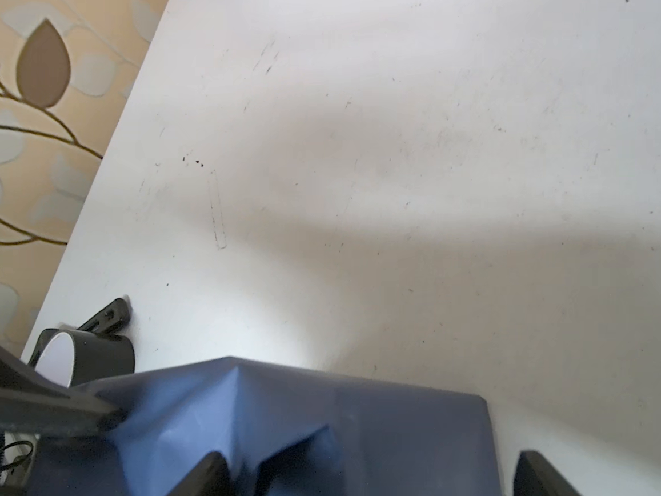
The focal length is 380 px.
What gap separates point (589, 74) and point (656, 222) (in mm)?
85

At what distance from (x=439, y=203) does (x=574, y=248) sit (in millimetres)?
79

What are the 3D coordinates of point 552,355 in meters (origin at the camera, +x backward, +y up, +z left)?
(-0.167, -0.047, -0.104)

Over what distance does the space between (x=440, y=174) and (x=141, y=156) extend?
1.365 feet

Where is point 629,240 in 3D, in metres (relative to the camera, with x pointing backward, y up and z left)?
(-0.160, 0.003, -0.137)

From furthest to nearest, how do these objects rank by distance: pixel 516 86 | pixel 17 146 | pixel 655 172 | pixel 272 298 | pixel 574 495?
pixel 17 146 > pixel 272 298 > pixel 516 86 > pixel 655 172 > pixel 574 495

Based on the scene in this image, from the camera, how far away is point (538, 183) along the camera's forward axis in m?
0.193

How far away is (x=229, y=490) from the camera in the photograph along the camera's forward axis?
8.8 centimetres

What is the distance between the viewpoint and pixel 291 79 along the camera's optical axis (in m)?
0.362

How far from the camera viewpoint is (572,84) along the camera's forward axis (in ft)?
0.645

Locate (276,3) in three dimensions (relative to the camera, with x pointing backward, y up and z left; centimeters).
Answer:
(-41.9, 24.3, 5.4)

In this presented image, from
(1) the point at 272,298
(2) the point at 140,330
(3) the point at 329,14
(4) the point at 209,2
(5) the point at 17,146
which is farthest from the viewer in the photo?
(5) the point at 17,146

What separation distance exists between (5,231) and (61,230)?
62 millimetres

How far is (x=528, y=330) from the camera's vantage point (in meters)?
0.177

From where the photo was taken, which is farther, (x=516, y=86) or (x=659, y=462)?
(x=516, y=86)

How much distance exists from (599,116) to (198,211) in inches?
13.35

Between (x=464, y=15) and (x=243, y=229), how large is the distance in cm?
22.9

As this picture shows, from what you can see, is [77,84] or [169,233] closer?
[169,233]

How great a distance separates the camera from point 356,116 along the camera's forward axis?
0.294 m

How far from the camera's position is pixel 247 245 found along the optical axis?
1.086 ft

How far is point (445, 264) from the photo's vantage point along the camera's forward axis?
21.3 cm

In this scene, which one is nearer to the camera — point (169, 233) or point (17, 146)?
point (169, 233)

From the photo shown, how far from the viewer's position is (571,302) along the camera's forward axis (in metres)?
0.169
